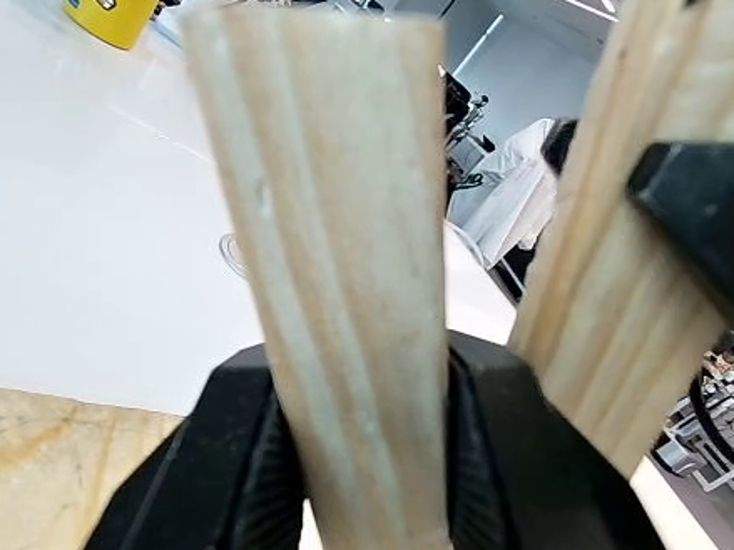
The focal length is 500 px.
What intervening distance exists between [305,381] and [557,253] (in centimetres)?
4.7

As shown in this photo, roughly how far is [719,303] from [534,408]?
3.8 centimetres

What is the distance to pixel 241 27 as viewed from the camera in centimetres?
5.6

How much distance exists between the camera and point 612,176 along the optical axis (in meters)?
0.079

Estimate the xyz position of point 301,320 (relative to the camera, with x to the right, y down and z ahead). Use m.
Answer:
(-0.009, 0.006, 0.067)

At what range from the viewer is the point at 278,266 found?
0.214 ft

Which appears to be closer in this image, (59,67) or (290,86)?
(290,86)

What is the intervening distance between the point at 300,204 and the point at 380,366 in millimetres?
24

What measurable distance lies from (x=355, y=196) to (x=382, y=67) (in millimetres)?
14

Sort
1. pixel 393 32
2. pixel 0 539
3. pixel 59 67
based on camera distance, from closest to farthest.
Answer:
pixel 393 32 → pixel 0 539 → pixel 59 67

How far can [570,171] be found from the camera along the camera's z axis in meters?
0.085

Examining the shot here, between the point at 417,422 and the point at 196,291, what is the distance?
253 millimetres

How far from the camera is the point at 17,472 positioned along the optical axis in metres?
0.139

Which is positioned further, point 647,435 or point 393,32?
point 647,435

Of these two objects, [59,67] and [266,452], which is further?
[59,67]

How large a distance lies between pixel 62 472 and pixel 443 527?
0.126 meters

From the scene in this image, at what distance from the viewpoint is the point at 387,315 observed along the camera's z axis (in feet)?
0.219

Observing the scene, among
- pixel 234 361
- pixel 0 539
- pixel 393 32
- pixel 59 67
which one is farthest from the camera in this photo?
pixel 59 67

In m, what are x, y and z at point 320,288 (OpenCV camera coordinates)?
(-0.006, 0.002, 0.066)

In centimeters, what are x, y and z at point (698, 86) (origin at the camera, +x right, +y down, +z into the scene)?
(4.6, -2.6, 7.3)

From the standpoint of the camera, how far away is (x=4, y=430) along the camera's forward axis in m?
0.146

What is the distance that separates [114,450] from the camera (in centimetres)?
16.3

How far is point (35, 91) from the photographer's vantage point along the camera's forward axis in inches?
14.12
